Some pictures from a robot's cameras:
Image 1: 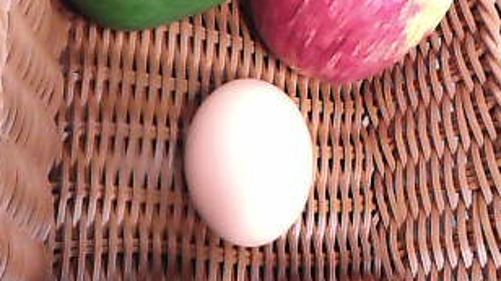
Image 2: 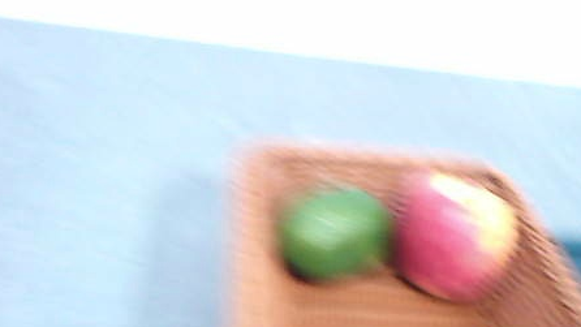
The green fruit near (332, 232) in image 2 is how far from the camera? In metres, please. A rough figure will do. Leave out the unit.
0.35
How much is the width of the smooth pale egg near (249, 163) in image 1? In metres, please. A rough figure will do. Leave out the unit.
0.04
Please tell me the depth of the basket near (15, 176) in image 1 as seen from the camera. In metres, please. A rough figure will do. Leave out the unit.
0.21
